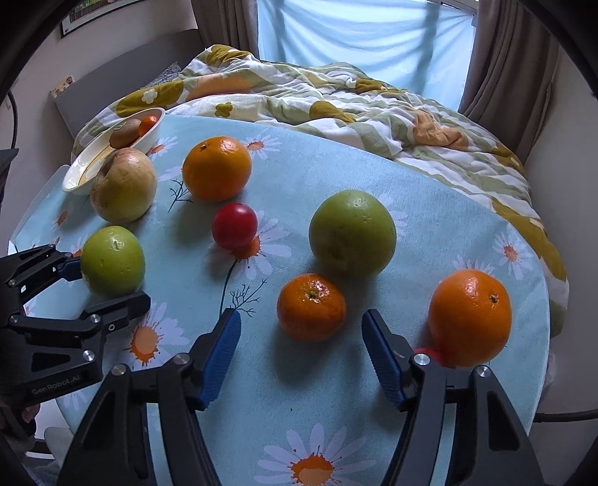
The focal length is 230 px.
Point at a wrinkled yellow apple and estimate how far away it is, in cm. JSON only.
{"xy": [123, 185], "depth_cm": 13.8}
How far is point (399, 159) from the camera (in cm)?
51.7
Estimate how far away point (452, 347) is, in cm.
9.4
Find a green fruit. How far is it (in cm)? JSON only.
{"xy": [351, 232], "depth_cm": 11.4}
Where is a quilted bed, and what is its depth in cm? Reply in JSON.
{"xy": [318, 94], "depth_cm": 61.6}
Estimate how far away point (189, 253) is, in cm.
15.8
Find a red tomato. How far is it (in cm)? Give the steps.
Position in the image: (235, 225)
Edge pixels: (226, 204), (242, 247)
Size in pixels = sqrt((242 - 226)^2 + (247 - 204)^2) = 46 px
True size: about 3.1 cm
Distance = focal length * true size / size in pixels = 230 * 3.1 / 46 = 15.5 cm
